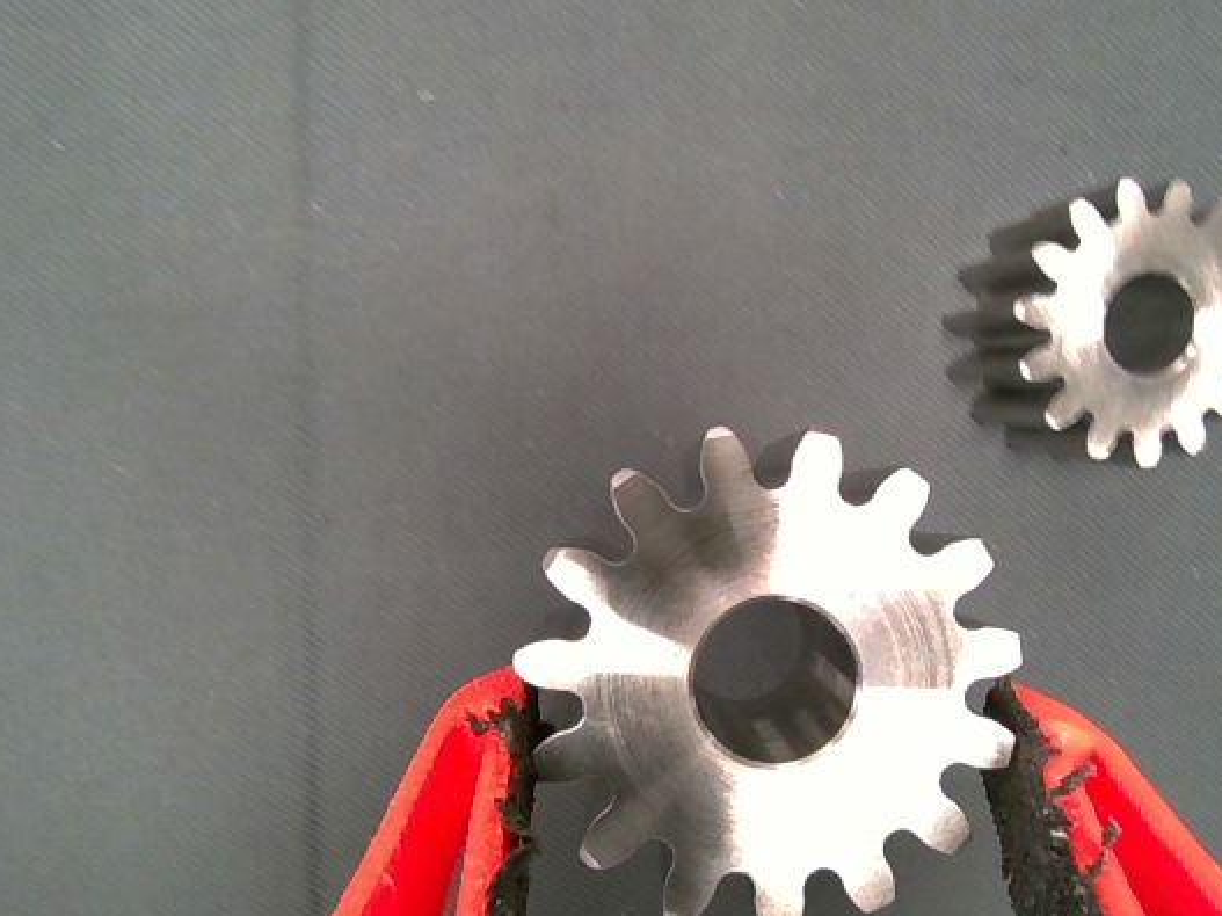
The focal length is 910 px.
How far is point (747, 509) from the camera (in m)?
0.09
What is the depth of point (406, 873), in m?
0.07
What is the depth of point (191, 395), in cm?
14.3
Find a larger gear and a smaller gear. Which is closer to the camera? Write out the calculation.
Larger gear: at (789, 815), depth ≈ 8.4 cm
Smaller gear: at (1114, 321), depth ≈ 14.0 cm
Compare the depths: 8.4 < 14.0
Closer: larger gear
